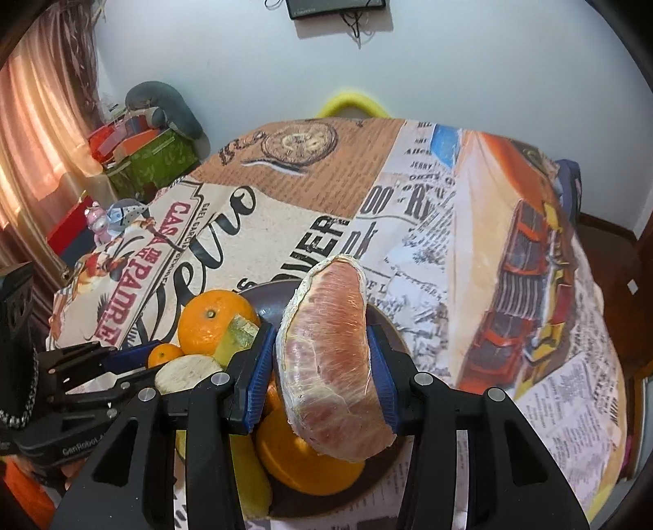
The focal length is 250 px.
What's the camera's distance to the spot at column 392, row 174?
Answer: 32.6 cm from the camera.
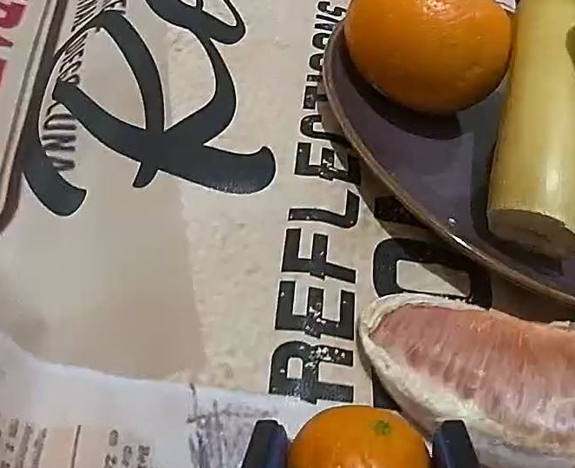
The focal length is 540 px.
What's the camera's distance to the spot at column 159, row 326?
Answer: 14.6 cm from the camera.
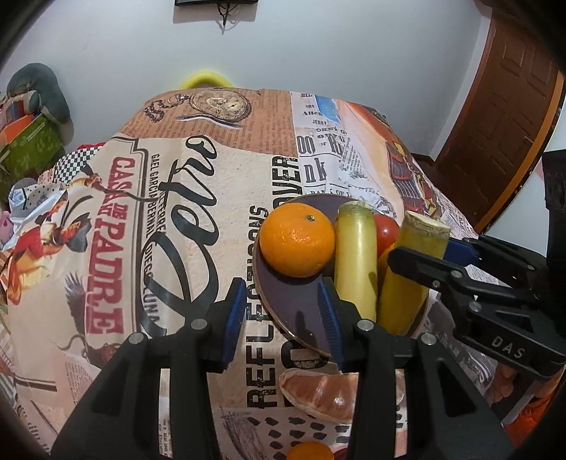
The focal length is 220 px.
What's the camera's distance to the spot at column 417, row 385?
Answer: 4.6 cm from the camera.
